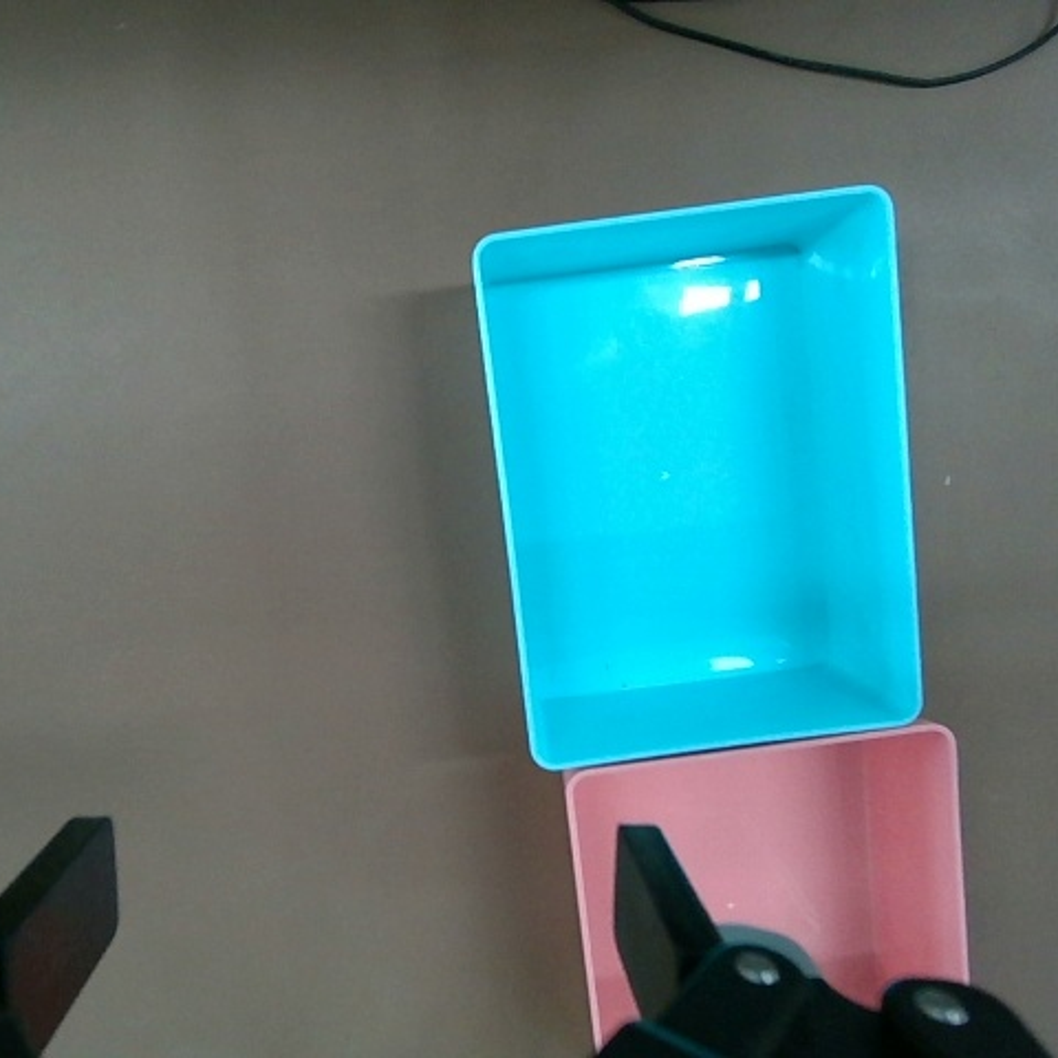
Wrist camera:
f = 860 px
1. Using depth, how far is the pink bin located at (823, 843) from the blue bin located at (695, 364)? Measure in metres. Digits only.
0.359
